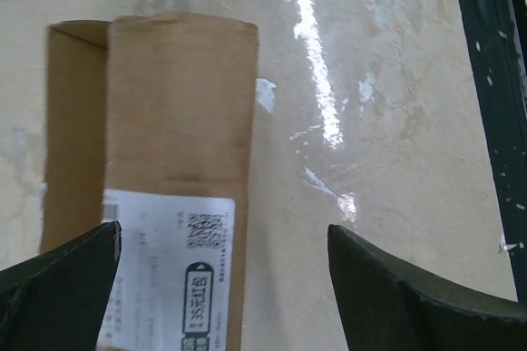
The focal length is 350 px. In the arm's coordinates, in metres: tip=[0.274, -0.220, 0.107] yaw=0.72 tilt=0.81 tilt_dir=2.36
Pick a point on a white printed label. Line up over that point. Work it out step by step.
White printed label: at (167, 311)
Where the gripper would land: (226, 225)
Error right in the image ≈ -0.027 m
Error up in the image ≈ -0.040 m
Image right, in the arm's axes = (cos(yaw), sin(yaw)) = (cos(0.72), sin(0.72)) = (0.752, 0.659)
Image up, in the arm's axes = (-sin(yaw), cos(yaw)) = (-0.659, 0.752)
Move = error right · image right + error up · image up = -0.027 · (0.752, 0.659) + (-0.040) · (-0.659, 0.752) = (0.006, -0.048) m
New position = tip + move = (0.274, -0.220) + (0.006, -0.048) = (0.280, -0.268) m
Distance to move = √(0.006² + (-0.048)²) = 0.048 m
Already lined up (within 0.02 m)? 0.048 ≥ 0.02, so no
